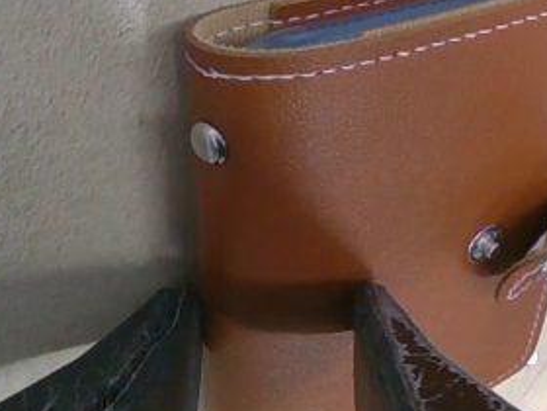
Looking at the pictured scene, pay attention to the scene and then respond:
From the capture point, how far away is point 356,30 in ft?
0.411

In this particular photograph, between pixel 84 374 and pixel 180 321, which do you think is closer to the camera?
pixel 84 374

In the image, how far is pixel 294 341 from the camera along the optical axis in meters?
0.147

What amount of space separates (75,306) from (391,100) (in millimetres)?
62

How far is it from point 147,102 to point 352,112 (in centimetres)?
3.0

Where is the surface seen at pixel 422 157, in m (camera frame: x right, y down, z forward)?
(0.024, -0.008, 0.132)

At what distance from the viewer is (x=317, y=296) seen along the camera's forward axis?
0.142m

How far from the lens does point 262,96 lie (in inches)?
4.45

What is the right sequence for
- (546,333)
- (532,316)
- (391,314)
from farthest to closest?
1. (546,333)
2. (532,316)
3. (391,314)

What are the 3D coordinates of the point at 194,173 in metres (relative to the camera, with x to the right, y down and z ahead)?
(-0.012, -0.005, 0.128)

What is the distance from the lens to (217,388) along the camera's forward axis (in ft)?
0.510

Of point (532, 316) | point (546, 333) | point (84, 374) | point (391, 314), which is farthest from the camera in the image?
point (546, 333)

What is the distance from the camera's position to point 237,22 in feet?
0.391

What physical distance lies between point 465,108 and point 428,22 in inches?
0.74

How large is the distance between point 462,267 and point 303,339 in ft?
0.109

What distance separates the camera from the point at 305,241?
13.3cm

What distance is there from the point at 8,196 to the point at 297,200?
0.137 feet

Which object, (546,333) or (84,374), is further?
(546,333)

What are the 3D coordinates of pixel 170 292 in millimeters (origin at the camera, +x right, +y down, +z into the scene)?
(-16, 14, 136)

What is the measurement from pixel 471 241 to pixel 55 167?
7.5 cm

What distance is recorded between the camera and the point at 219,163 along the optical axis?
121 mm

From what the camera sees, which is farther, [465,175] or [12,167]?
[465,175]

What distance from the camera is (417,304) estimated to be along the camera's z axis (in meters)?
0.156
